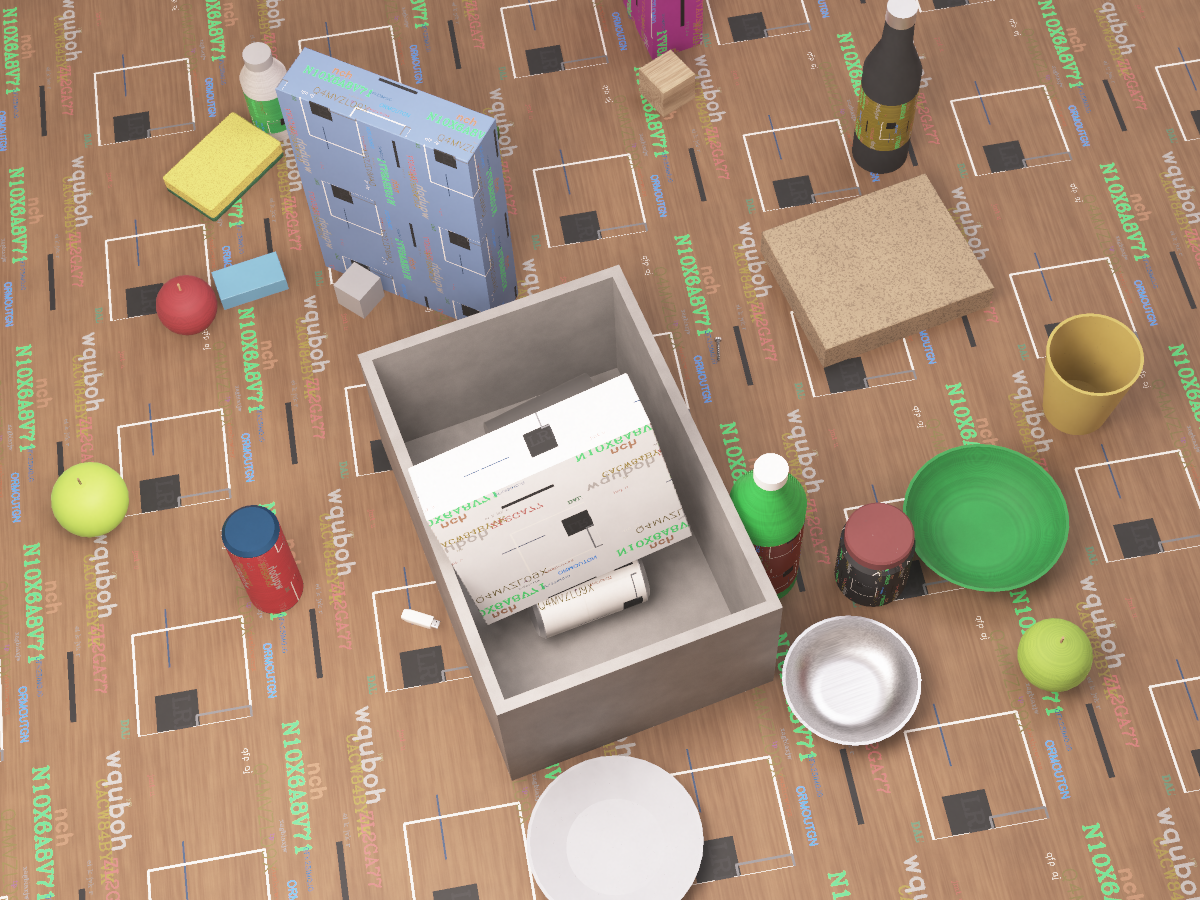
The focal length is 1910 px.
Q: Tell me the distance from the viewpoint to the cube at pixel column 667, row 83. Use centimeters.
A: 206 centimetres
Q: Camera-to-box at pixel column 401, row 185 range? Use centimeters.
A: 180 centimetres
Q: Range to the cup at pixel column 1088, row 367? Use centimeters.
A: 190 centimetres
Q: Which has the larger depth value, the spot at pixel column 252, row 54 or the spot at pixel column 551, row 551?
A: the spot at pixel column 252, row 54
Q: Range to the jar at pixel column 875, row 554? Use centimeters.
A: 173 centimetres
